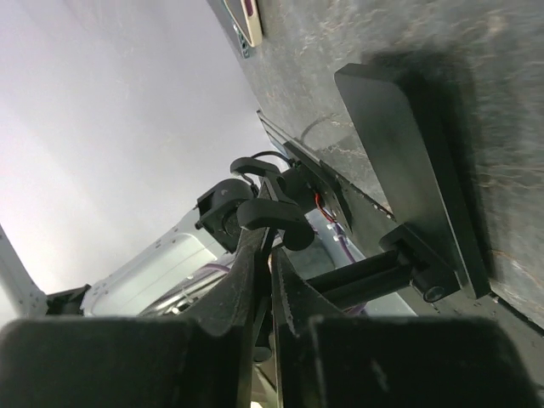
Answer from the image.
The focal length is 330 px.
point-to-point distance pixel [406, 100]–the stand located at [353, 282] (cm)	9.6
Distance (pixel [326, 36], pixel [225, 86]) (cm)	50.9
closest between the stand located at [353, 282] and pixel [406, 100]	pixel [406, 100]
